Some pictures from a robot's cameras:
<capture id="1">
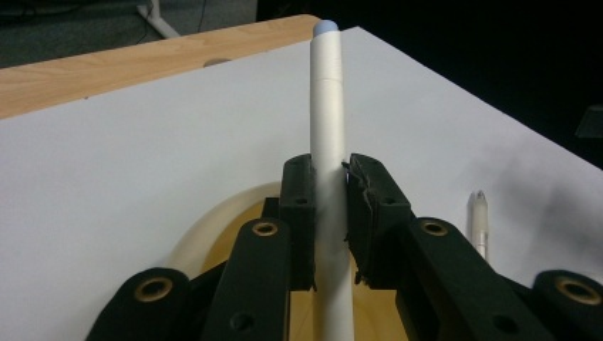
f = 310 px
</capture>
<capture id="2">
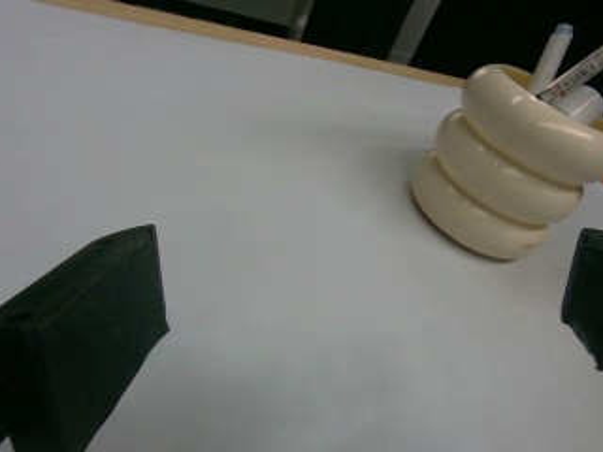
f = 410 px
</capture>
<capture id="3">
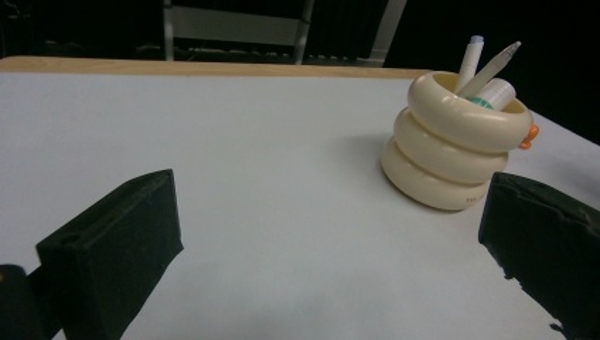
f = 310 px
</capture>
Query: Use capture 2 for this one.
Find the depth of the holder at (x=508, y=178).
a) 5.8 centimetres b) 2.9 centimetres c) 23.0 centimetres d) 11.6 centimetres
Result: c
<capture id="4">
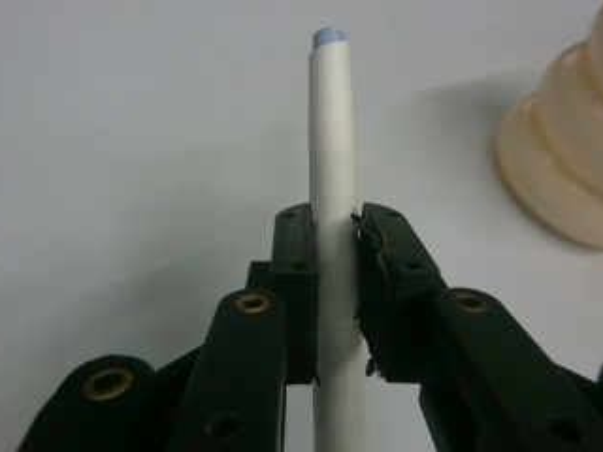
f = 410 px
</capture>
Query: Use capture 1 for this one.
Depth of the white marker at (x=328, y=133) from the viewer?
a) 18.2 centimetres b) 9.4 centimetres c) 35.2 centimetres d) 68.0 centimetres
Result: b
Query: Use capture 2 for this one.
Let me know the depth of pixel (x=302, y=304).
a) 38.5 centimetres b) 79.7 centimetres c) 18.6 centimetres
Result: c
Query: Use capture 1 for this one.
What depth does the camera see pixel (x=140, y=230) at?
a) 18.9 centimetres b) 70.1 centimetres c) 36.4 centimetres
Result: a
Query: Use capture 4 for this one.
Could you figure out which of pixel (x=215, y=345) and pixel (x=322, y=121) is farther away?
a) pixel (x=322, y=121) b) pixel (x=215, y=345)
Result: a
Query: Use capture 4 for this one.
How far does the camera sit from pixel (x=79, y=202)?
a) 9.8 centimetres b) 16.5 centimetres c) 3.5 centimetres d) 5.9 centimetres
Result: b
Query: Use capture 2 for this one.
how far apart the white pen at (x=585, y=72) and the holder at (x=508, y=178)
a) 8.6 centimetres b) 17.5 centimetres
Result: a
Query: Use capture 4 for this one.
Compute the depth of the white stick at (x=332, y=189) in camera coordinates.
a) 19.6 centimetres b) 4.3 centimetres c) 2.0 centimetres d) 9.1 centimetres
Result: d
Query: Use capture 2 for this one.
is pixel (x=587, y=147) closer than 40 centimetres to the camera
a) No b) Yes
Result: b
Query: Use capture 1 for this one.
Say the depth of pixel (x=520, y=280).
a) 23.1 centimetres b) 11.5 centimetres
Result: a
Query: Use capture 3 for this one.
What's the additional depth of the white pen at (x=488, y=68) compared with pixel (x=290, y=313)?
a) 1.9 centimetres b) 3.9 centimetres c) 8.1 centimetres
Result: c
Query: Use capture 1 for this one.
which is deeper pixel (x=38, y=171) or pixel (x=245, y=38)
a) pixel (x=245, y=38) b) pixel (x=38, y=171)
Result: a
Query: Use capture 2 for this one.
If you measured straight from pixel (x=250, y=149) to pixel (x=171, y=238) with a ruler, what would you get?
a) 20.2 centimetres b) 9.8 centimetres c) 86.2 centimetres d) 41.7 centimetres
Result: b
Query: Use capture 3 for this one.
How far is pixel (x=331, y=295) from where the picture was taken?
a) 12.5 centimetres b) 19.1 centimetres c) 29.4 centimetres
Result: b
